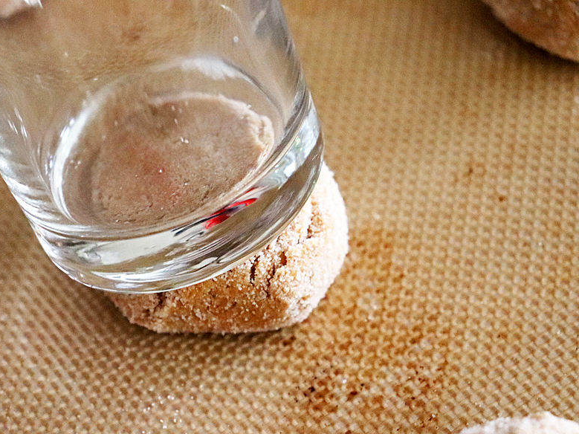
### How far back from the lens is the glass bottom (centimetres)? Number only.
20.0

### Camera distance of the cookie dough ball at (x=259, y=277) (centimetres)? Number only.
22.0

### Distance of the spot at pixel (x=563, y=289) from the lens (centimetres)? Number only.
22.9

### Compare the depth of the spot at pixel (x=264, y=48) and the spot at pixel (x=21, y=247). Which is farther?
spot at pixel (x=21, y=247)

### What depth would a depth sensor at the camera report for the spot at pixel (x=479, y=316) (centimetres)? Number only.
22.7

